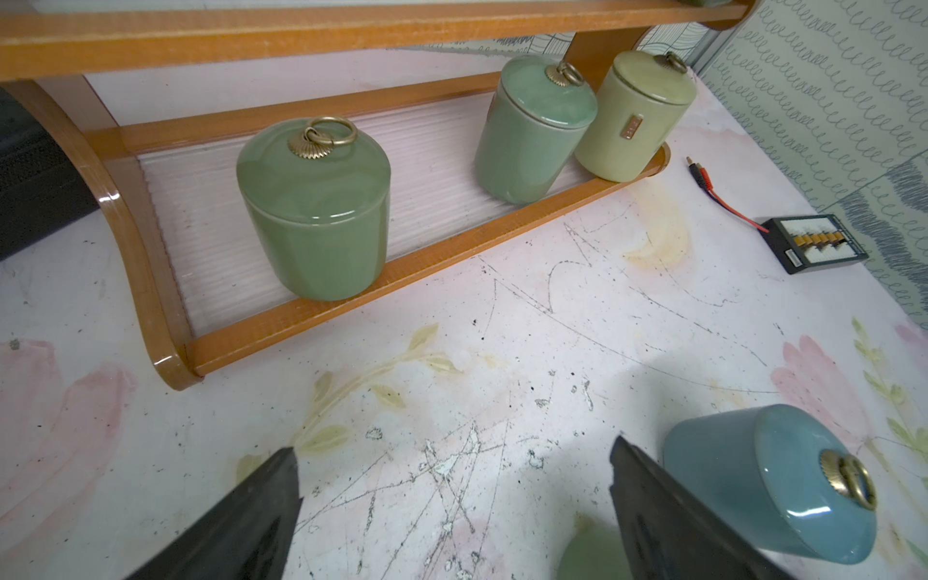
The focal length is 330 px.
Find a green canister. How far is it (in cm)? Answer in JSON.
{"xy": [543, 107], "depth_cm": 23.3}
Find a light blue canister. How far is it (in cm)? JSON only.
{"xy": [761, 462], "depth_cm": 18.3}
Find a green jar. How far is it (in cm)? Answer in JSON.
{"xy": [311, 170], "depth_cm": 15.6}
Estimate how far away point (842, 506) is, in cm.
17.0
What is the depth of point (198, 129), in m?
0.251
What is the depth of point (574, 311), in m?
0.291
